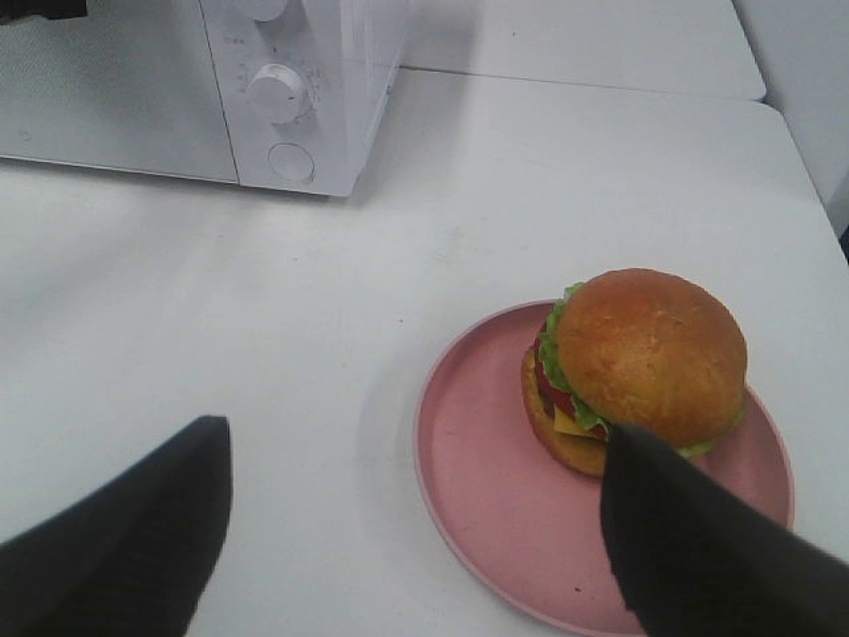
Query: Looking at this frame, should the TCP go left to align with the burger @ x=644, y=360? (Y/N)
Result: N.
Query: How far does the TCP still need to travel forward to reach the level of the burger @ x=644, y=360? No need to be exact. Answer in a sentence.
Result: Ignoring sideways offset, the burger @ x=644, y=360 is ahead of the fingertips along the approach axis by 18 centimeters.
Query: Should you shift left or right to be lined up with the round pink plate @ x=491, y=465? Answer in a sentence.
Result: Relative to the end effector, the round pink plate @ x=491, y=465 falls on the right.
